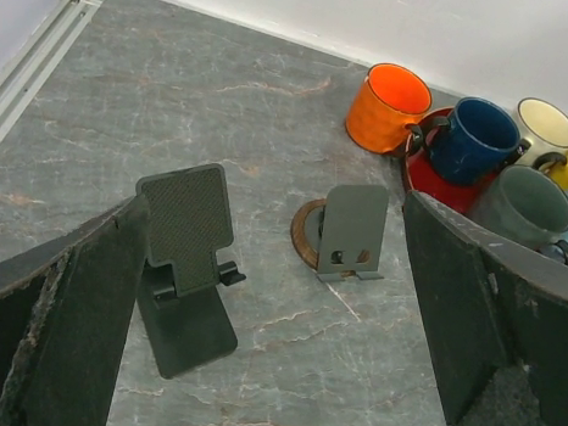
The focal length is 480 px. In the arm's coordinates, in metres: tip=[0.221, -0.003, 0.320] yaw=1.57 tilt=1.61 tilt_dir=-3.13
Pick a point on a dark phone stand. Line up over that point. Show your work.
Dark phone stand: at (184, 218)
Spot straight below the gripper: (169, 424)
Gap right in the image ≈ -0.019 m, after correcting for the viewing angle (in raw pixels, the point is right of the landing spot)
Gap up in the image ≈ 0.112 m
Image right, in the arm's axes = (cos(yaw), sin(yaw)) = (cos(1.57), sin(1.57)) = (0.001, 1.000)
Image up, in the arm's axes = (-sin(yaw), cos(yaw)) = (-1.000, 0.001)
Move = gap right × image right + gap up × image up = -0.019 × (0.001, 1.000) + 0.112 × (-1.000, 0.001) = (-0.112, -0.019) m
Target = tip + move = (0.221, -0.003) + (-0.112, -0.019) = (0.109, -0.022) m
Distance to move = √((-0.112)² + (-0.019)²) = 0.114 m
Lined up before the move (within 0.02 m)? 0.114 ≥ 0.02, so no
